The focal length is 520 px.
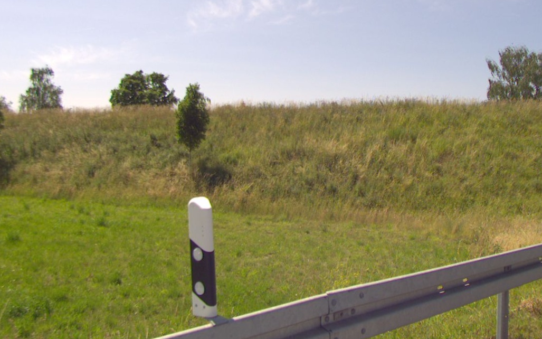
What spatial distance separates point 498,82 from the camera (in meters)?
76.8

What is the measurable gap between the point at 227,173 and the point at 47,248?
49.2 feet

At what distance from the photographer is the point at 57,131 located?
4105 cm

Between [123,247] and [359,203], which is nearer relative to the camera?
[123,247]

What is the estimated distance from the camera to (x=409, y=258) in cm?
1712

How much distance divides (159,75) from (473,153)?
132 ft

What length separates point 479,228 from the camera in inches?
910

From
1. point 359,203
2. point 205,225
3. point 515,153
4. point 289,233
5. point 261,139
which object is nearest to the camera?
point 289,233

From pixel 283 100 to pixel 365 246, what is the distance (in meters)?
21.2

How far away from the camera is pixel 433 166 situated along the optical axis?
29257 millimetres

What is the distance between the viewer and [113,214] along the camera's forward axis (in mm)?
27210

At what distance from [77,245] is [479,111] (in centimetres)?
2638

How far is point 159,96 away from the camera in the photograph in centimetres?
6226

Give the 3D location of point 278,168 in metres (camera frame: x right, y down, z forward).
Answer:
(0.51, -0.04, 31.54)

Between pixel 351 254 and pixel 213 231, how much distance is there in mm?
6900

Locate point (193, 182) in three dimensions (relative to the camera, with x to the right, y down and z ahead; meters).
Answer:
(-4.54, 0.78, 31.64)

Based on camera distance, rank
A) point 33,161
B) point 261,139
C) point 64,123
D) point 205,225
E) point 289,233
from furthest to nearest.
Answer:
point 64,123
point 33,161
point 261,139
point 205,225
point 289,233

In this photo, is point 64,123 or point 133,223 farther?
point 64,123

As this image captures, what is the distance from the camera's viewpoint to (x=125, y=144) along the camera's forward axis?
1481 inches

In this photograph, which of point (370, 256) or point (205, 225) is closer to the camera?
point (370, 256)

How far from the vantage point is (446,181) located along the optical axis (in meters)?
28.4

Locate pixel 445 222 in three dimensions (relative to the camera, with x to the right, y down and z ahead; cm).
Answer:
(791, 228, 2323)

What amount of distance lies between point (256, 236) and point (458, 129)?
17.6 metres
